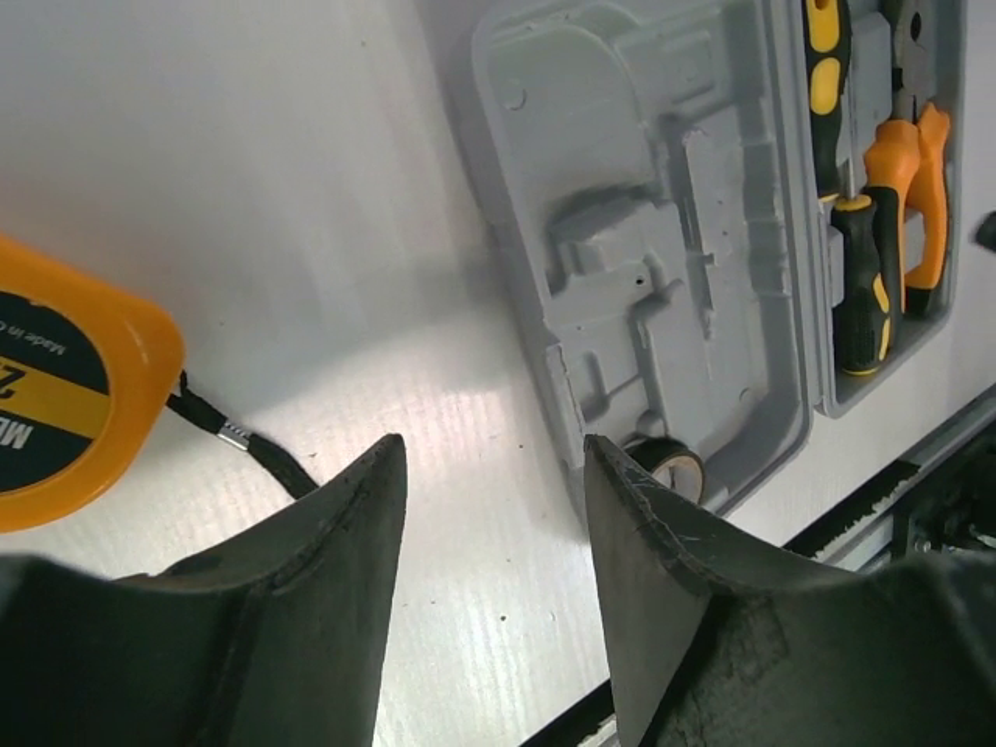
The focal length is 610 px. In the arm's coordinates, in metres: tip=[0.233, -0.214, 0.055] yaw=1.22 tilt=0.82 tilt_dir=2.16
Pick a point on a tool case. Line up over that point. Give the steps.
Tool case: pixel (638, 143)
Where the gripper would land: (415, 404)
Offset right in the image ~ 0.081 m
Offset up in the image ~ 0.080 m
Image right, in the arm's axes = (cos(yaw), sin(yaw)) = (cos(1.22), sin(1.22)) = (0.344, 0.939)
Image up, in the arm's axes = (-sin(yaw), cos(yaw)) = (-0.939, 0.344)
Move = offset right * image right + offset up * image up = 0.081 * (0.344, 0.939) + 0.080 * (-0.939, 0.344) = (-0.047, 0.104) m
New position = tip + move = (0.233, -0.214) + (-0.047, 0.104) = (0.186, -0.110) m
Length of the move = sqrt((-0.047)**2 + 0.104**2) = 0.114 m
Lined up before moving (within 0.02 m)? 0.114 >= 0.02, so no
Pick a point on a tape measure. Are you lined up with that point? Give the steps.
Tape measure: pixel (91, 357)
Where the gripper would land: (415, 404)
Offset right in the image ~ -0.080 m
Offset up in the image ~ 0.029 m
Image right, in the arm's axes = (cos(yaw), sin(yaw)) = (cos(1.22), sin(1.22)) = (0.344, 0.939)
Image up, in the arm's axes = (-sin(yaw), cos(yaw)) = (-0.939, 0.344)
Move = offset right * image right + offset up * image up = -0.080 * (0.344, 0.939) + 0.029 * (-0.939, 0.344) = (-0.055, -0.065) m
New position = tip + move = (0.233, -0.214) + (-0.055, -0.065) = (0.178, -0.279) m
Length of the move = sqrt((-0.055)**2 + (-0.065)**2) = 0.085 m
Lined up (within 0.02 m)? 0.085 >= 0.02, so no
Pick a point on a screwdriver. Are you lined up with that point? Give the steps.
Screwdriver: pixel (862, 326)
Where the gripper would land: (415, 404)
Offset right in the image ~ 0.208 m
Offset up in the image ~ 0.008 m
Image right, in the arm's axes = (cos(yaw), sin(yaw)) = (cos(1.22), sin(1.22)) = (0.344, 0.939)
Image up, in the arm's axes = (-sin(yaw), cos(yaw)) = (-0.939, 0.344)
Move = offset right * image right + offset up * image up = 0.208 * (0.344, 0.939) + 0.008 * (-0.939, 0.344) = (0.064, 0.198) m
New position = tip + move = (0.233, -0.214) + (0.064, 0.198) = (0.297, -0.016) m
Length of the move = sqrt(0.064**2 + 0.198**2) = 0.208 m
Lined up (within 0.02 m)? 0.208 >= 0.02, so no
